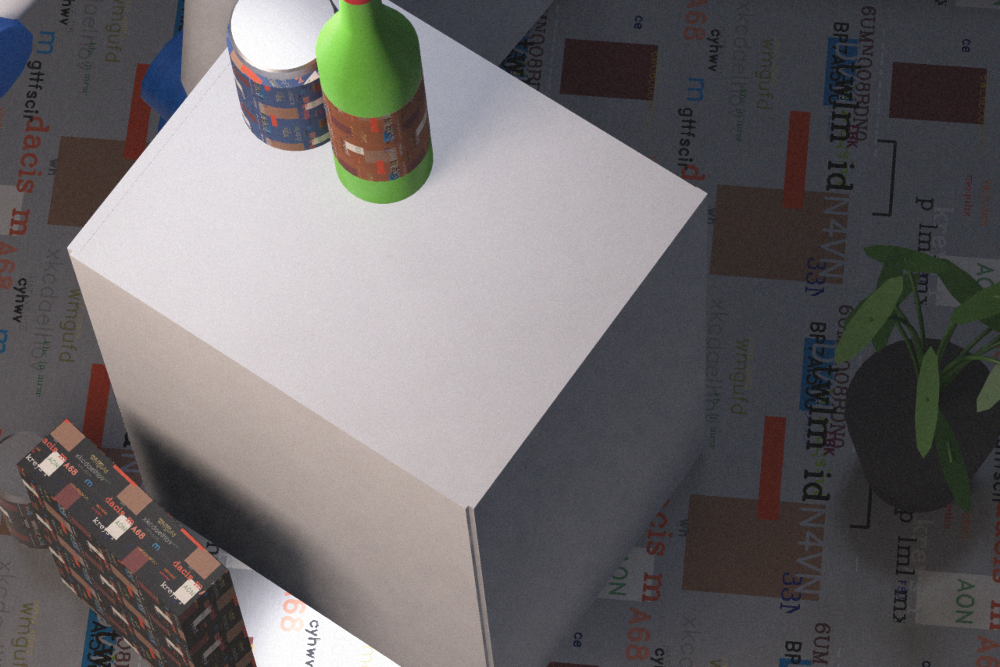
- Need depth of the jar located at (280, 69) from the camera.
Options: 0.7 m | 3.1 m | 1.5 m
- 3.1 m
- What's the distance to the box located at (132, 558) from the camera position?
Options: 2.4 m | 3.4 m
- 3.4 m
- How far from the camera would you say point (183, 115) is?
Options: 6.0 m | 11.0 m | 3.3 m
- 3.3 m
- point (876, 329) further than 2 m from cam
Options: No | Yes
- Yes
